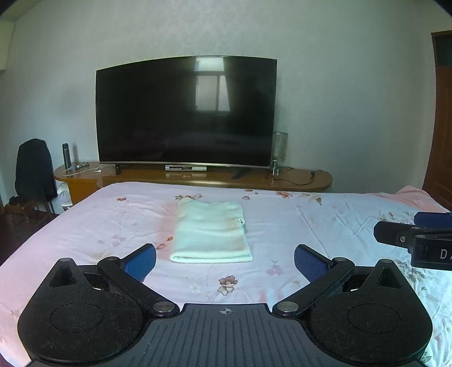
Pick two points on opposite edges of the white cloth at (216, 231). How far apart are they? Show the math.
True span ≈ 18.5 cm
Opposite edges: (174, 231), (244, 231)
Apparent span = 244 - 174 = 70 px
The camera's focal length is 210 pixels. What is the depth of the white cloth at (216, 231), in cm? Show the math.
Depth = focal length · true span / apparent span = 210 · 18.5 / 70 = 55.5 cm
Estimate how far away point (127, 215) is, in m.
0.600
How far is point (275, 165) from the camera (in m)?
1.428
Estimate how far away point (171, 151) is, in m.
1.277
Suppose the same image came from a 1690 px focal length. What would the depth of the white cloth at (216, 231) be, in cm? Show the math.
Depth = focal length · true span / apparent span = 1690 · 18.5 / 70 = 446.6 cm
